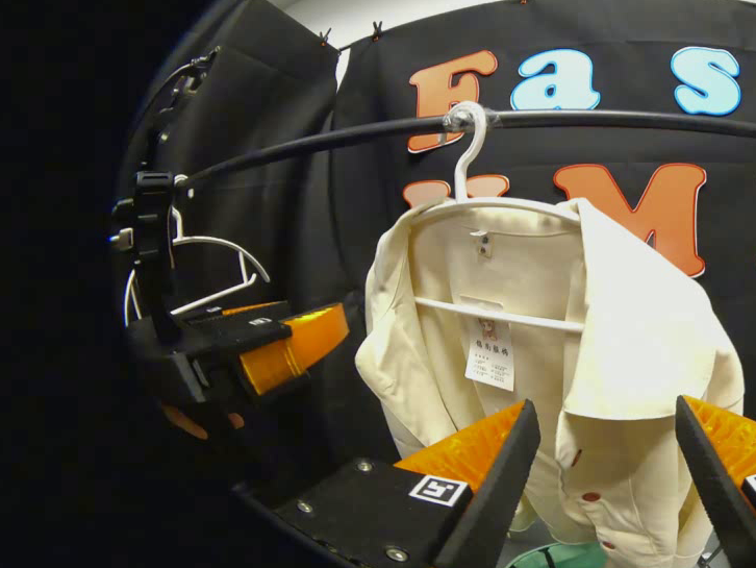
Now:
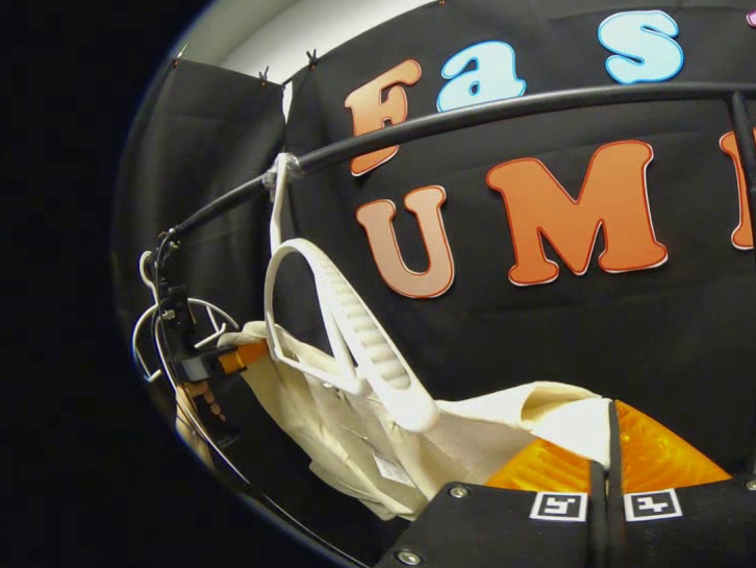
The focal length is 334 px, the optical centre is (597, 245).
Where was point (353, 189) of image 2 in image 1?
[404, 165]
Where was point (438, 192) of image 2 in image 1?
[502, 181]
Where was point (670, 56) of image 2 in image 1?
[729, 94]
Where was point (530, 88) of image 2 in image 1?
[604, 101]
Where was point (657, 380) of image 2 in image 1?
hidden
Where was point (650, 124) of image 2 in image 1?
[704, 151]
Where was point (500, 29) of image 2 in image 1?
[579, 40]
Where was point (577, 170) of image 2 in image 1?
[638, 182]
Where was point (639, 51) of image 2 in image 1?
[705, 85]
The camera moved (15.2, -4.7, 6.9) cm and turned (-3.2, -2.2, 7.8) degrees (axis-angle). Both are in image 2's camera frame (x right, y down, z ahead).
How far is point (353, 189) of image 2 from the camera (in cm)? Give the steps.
In image 1: (404, 165)
Lens distortion: too large to triangulate
Depth by eye: about 76.9 cm
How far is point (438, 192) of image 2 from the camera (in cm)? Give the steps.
In image 1: (502, 181)
Lens distortion: too large to triangulate
Depth by eye: about 75.6 cm
